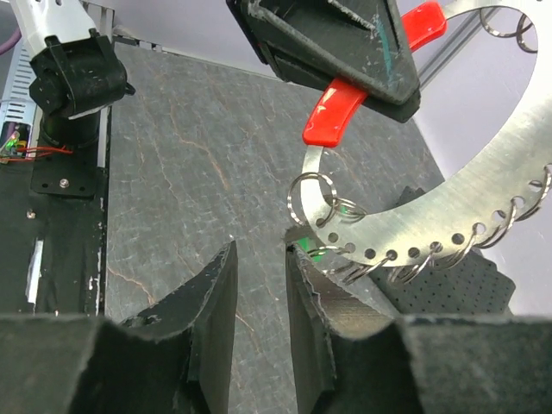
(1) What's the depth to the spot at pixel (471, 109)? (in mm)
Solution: 840 millimeters.
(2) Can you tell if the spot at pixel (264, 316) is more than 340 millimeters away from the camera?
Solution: Yes.
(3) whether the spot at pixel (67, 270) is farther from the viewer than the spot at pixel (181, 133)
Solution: No.
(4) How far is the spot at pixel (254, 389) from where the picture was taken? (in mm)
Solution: 421 millimeters.
